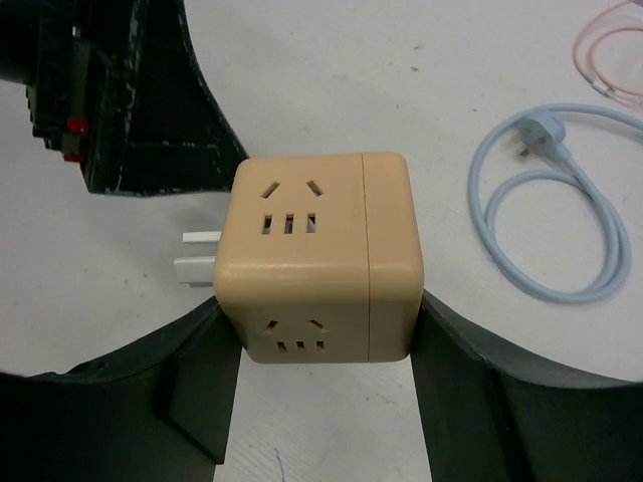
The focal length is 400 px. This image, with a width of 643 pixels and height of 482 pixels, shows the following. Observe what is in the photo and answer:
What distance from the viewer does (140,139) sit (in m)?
0.163

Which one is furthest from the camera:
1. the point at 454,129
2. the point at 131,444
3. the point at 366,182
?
the point at 454,129

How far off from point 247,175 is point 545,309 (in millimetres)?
287

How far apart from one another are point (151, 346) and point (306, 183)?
0.062m

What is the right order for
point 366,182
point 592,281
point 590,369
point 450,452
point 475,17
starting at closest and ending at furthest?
point 450,452
point 366,182
point 590,369
point 592,281
point 475,17

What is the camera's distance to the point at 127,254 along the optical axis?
1.063 feet

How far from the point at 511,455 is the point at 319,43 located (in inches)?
15.96

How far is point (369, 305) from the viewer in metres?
0.105

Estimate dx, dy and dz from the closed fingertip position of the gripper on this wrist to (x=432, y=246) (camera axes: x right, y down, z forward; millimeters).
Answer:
(87, -19, 182)

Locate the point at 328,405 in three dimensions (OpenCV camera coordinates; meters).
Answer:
(-0.001, 0.117, 0.293)

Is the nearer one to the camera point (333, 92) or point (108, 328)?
point (108, 328)

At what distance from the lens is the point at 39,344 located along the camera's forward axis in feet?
0.989

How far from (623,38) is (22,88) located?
59.6cm

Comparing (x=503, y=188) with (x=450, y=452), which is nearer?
(x=450, y=452)

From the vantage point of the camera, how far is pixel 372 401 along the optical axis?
294mm

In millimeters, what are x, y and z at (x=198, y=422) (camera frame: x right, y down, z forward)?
(-31, 42, 93)

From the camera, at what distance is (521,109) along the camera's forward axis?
0.373 metres

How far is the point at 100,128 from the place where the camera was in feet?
0.485

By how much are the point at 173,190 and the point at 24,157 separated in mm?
263

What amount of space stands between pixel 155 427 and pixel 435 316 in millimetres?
73

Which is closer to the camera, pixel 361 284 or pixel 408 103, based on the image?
pixel 361 284

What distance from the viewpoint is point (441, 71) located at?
384mm

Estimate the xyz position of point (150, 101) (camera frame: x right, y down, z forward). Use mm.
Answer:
(-72, -59, 158)

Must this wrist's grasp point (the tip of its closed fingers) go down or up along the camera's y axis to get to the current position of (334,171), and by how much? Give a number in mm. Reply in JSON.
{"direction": "up", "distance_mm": 41}

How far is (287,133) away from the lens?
0.361 metres

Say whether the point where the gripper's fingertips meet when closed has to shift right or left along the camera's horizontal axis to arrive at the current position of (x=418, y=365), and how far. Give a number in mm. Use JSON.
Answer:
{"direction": "right", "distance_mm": 30}

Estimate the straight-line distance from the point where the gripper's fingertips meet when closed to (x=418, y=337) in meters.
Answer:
0.039
